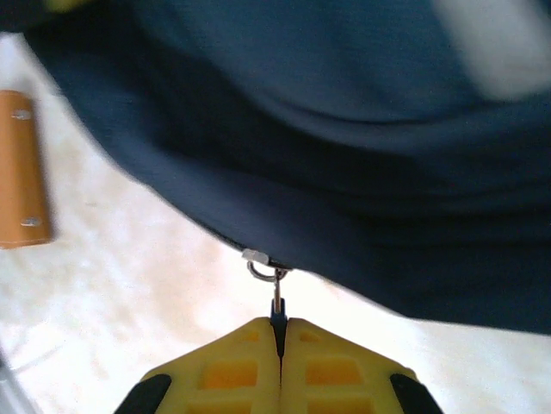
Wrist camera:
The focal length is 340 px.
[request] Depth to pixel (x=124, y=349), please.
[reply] About 8.6 inches
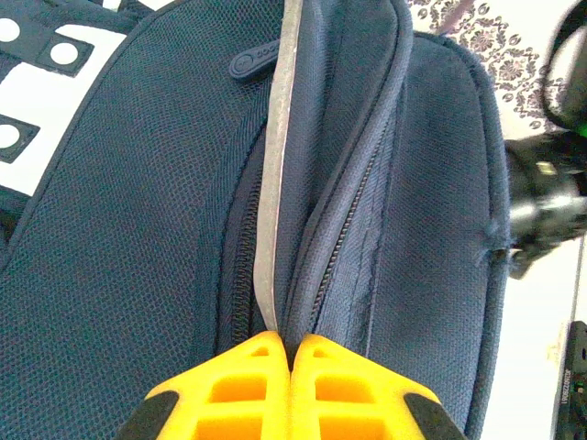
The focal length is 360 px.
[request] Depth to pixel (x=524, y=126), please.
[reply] About 21.5 inches
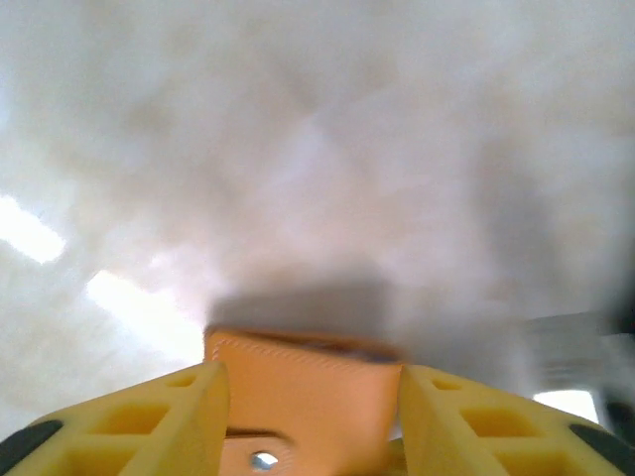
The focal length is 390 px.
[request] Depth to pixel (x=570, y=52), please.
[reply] About 6.3 inches
